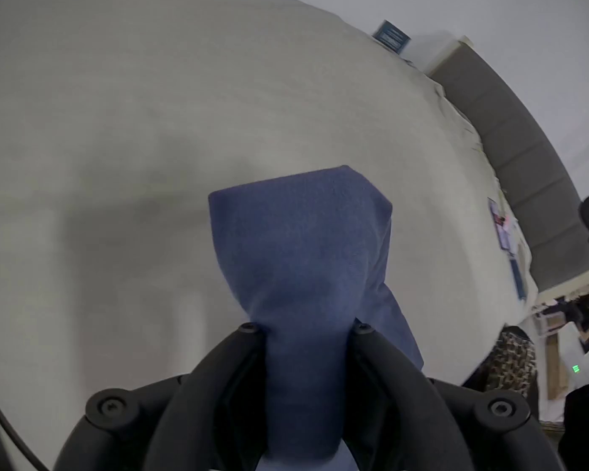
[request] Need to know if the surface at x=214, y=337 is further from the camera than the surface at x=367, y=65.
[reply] No
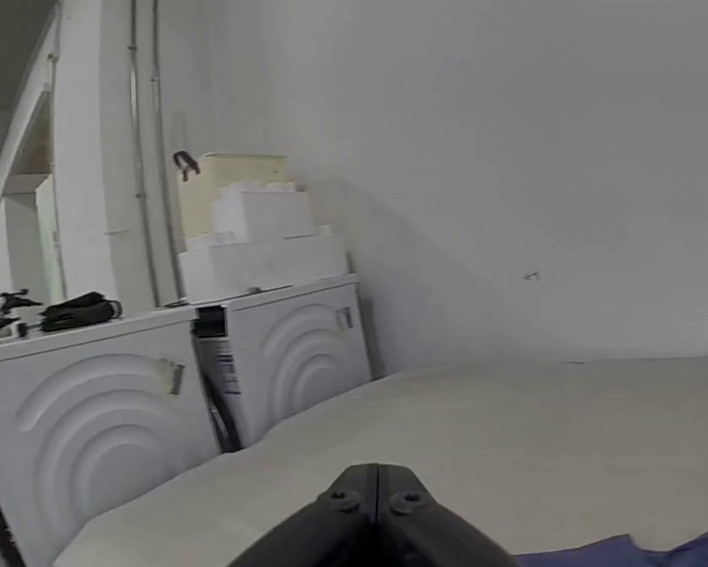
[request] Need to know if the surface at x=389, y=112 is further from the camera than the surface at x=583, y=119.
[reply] Yes
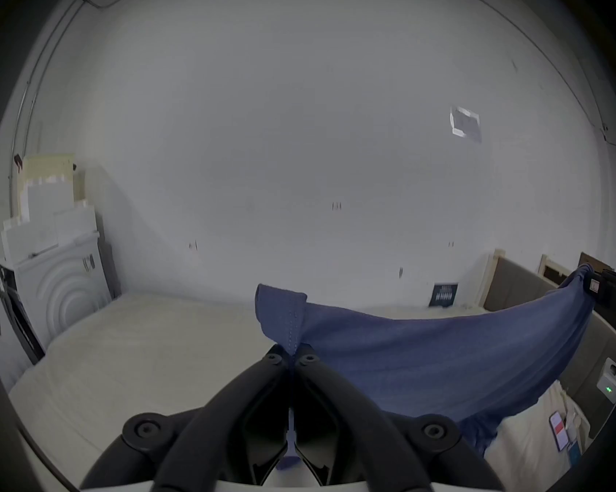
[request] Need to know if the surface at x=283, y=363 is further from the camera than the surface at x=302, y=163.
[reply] No
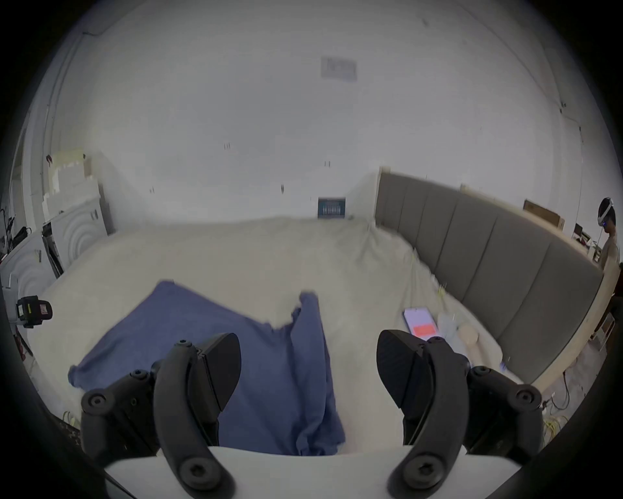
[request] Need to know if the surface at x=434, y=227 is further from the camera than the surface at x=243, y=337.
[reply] Yes
